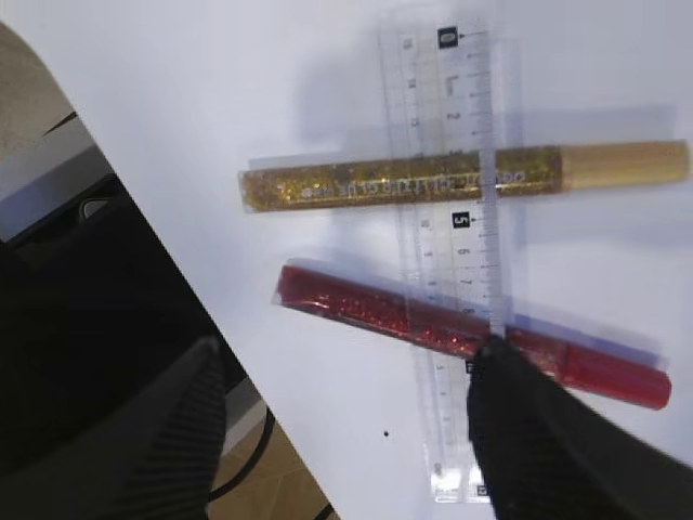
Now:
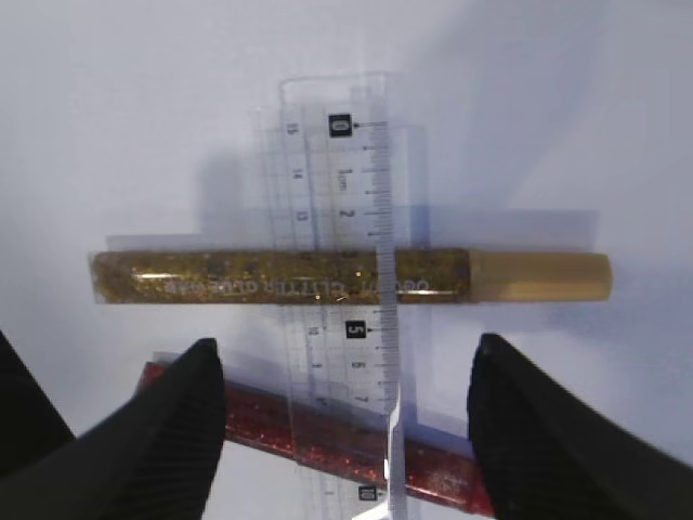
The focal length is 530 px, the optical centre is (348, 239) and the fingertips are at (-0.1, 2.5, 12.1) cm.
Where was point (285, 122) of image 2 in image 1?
[401, 38]
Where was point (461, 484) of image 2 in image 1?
[556, 360]
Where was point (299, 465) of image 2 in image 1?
[414, 345]
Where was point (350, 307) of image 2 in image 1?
[456, 201]
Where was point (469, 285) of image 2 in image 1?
[561, 174]
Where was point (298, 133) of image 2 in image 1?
[412, 47]
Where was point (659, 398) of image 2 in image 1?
out of view
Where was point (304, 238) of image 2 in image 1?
[417, 142]
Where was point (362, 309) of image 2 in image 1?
[466, 202]
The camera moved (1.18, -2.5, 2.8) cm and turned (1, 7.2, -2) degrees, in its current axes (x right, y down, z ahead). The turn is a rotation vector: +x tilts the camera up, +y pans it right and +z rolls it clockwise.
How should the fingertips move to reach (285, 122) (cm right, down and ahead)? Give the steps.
Same point in image 1: (401, 38)
Lens distortion: small
With the camera's turn undone = (401, 38) rotated by (-1, -7.2, 2) degrees = (341, 50)
Disparity in y = 50 - 122 = -72 px
Pixels from centre = 50 - 239 = -189 px
Depth = (focal length × move down - pixels from centre × move ahead) / disparity = (530 × (-2.5) - (-189) × 2.8) / (-72) = (-1325 - (-529.2)) / (-72) = -795.8 / (-72) = 11.1 cm
Right of the camera = (x - centre x) × depth / focal length = (285 - 348) × 11.1 / 530 = -1.3 cm
Down from the camera = (y - centre y) × depth / focal length = (122 - 239) × 11.1 / 530 = -2.5 cm
From the fingertips = (right, down, depth) - fingertips = (-1.3, -2.5, 11.1) - (-0.1, 2.5, 12.1) = (-1.2, -5.0, -1.0) cm
Between the fingers? no
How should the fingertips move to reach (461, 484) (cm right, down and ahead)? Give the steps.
Same point in image 1: (556, 360)
Lens distortion: small
With the camera's turn undone = (556, 360) rotated by (-1, -7.2, 2) degrees = (479, 371)
Disparity in y = 371 - 484 = -113 px
Pixels from centre = 371 - 239 = 132 px
Depth = (focal length × move down - pixels from centre × move ahead) / disparity = (530 × (-2.5) - 132 × 2.8) / (-113) = (-1325 - 369.6) / (-113) = -1694.6 / (-113) = 15.0 cm
Right of the camera = (x - centre x) × depth / focal length = (461 - 348) × 15.0 / 530 = 3.2 cm
Down from the camera = (y - centre y) × depth / focal length = (484 - 239) × 15.0 / 530 = 6.9 cm
From the fingertips = (right, down, depth) - fingertips = (3.2, 6.9, 15.0) - (-0.1, 2.5, 12.1) = (3.3, 4.4, 2.9) cm
Between the fingers? no
